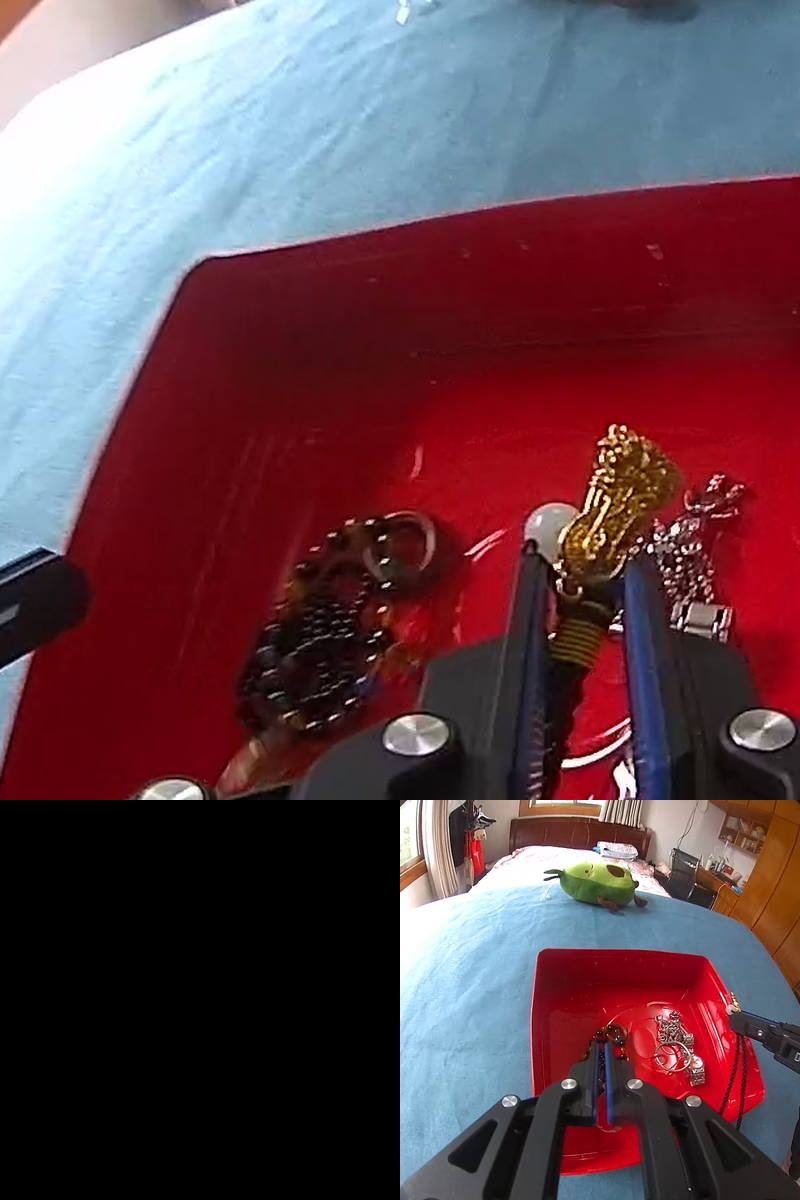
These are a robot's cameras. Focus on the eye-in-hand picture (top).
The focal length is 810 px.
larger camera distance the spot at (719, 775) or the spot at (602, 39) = The spot at (602, 39)
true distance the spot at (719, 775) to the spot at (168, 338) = 264mm
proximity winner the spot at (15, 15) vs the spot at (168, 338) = The spot at (168, 338)
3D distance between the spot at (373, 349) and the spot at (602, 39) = 210mm
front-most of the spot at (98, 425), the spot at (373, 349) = The spot at (373, 349)
